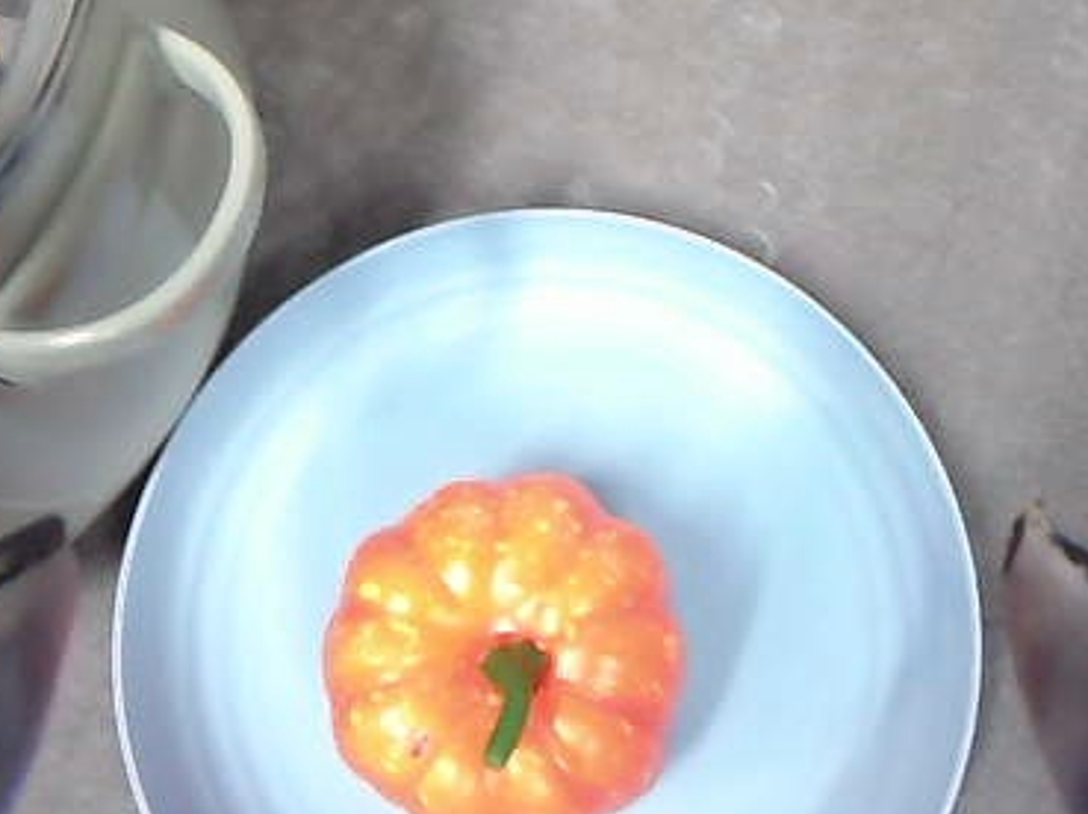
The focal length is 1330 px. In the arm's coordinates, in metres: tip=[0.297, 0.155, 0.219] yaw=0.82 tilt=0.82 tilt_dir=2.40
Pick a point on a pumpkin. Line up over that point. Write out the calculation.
Pumpkin: at (499, 659)
Where the gripper would land: (546, 747)
Offset right in the image ≈ -0.010 m
Offset up in the image ≈ 0.017 m
Image right, in the arm's axes = (cos(yaw), sin(yaw)) = (cos(0.82), sin(0.82)) = (0.682, 0.731)
Image up, in the arm's axes = (-sin(yaw), cos(yaw)) = (-0.731, 0.682)
Move = offset right × image right + offset up × image up = -0.010 × (0.682, 0.731) + 0.017 × (-0.731, 0.682) = (-0.019, 0.004) m
Goal = tip + move = (0.297, 0.155) + (-0.019, 0.004) = (0.278, 0.159) m
Distance to move = √((-0.019)² + 0.004²) = 0.019 m
Lined up to begin with (within 0.02 m)? 0.019 < 0.02, so yes
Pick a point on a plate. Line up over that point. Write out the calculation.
Plate: at (759, 423)
Where the gripper would land: (546, 747)
Offset right in the image ≈ 0.055 m
Offset up in the image ≈ 0.085 m
Image right, in the arm's axes = (cos(yaw), sin(yaw)) = (cos(0.82), sin(0.82)) = (0.682, 0.731)
Image up, in the arm's axes = (-sin(yaw), cos(yaw)) = (-0.731, 0.682)
Move = offset right × image right + offset up × image up = 0.055 × (0.682, 0.731) + 0.085 × (-0.731, 0.682) = (-0.025, 0.098) m
Goal = tip + move = (0.297, 0.155) + (-0.025, 0.098) = (0.272, 0.253) m
Distance to move = √((-0.025)² + 0.098²) = 0.101 m
Lined up to begin with (within 0.02 m)? 0.101 ≥ 0.02, so no
